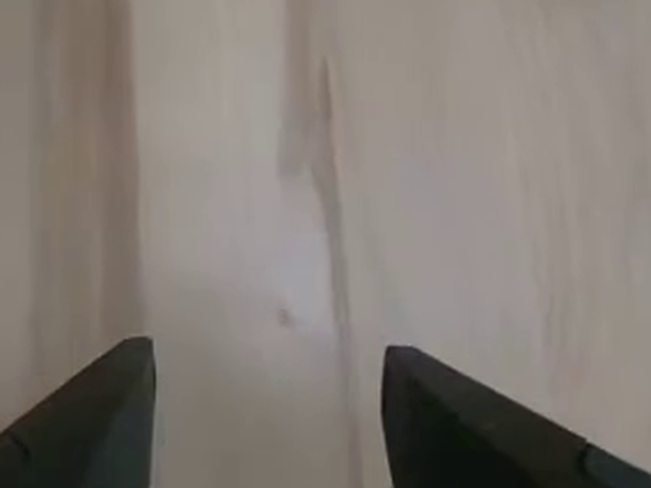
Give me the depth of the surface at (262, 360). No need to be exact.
17 cm

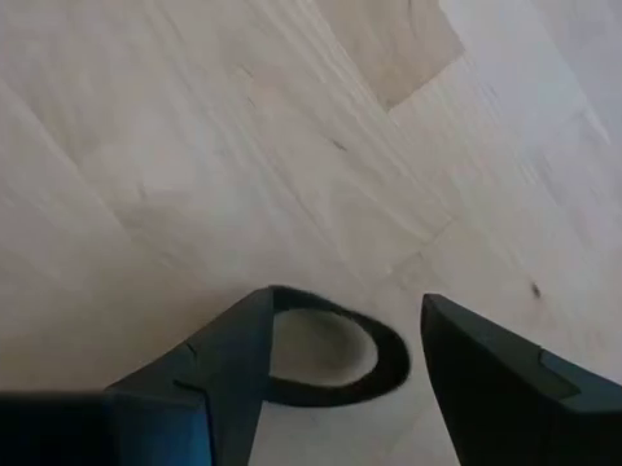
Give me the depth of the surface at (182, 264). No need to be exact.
12 cm

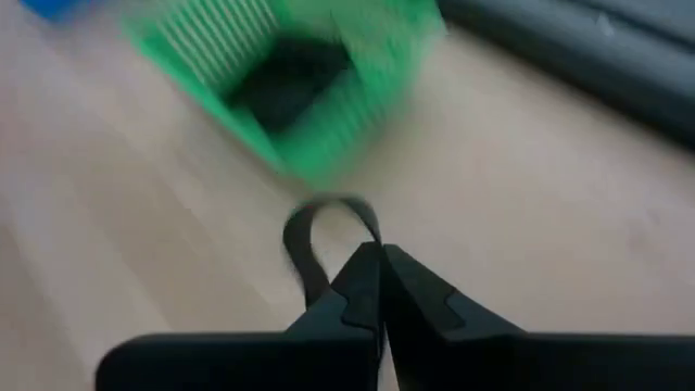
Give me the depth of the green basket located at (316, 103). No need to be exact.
21 cm

